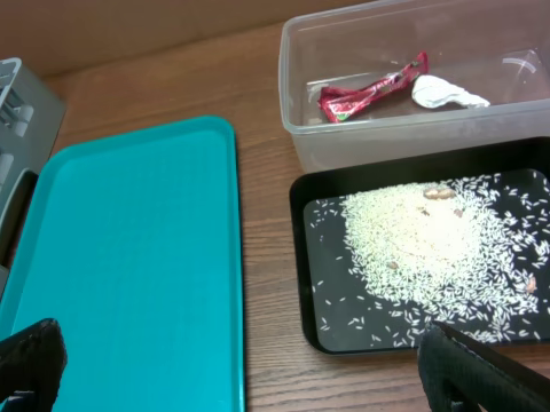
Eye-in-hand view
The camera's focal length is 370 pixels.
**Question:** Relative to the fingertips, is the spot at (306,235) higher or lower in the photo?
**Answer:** Higher

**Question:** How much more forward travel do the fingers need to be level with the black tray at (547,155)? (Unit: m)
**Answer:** 0.280 m

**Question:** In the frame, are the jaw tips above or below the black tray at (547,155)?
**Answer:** Below

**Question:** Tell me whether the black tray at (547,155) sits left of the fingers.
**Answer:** No

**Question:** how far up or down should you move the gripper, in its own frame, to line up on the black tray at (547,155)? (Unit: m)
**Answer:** Down by 0.035 m

